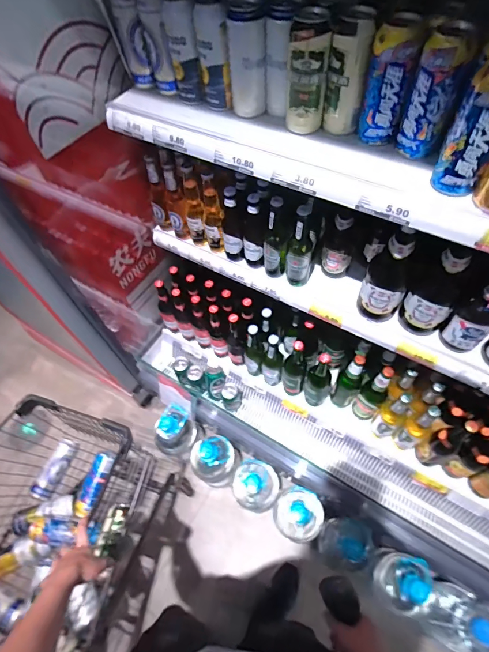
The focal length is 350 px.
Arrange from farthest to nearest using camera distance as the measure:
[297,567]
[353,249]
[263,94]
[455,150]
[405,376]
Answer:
1. [297,567]
2. [405,376]
3. [353,249]
4. [263,94]
5. [455,150]

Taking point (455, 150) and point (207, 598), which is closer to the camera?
point (455, 150)

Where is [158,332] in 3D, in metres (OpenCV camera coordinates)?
(-0.341, 0.027, 1.390)

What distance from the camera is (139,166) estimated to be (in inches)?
36.69

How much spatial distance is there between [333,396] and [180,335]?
0.615 m

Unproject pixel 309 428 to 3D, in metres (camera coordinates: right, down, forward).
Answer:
(0.233, 0.365, 1.252)

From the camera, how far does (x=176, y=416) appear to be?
4.309 feet

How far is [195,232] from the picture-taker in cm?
97.3

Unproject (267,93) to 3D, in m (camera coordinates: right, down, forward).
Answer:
(0.044, -0.443, 0.654)

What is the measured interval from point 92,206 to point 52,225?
0.738 ft

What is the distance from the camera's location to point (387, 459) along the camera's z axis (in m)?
1.113

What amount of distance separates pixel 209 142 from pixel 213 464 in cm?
103.5

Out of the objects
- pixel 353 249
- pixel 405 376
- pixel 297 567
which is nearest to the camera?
pixel 353 249

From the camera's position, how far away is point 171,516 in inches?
55.65

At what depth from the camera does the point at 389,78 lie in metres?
0.511

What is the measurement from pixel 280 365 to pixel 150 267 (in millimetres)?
557

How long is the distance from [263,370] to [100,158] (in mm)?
779

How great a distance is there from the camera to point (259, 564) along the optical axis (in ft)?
4.342

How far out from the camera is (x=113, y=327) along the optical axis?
1.420 meters

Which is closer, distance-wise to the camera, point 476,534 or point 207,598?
point 476,534

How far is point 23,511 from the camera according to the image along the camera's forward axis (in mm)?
1011

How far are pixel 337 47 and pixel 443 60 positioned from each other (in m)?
0.163

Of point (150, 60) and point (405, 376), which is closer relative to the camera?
point (150, 60)
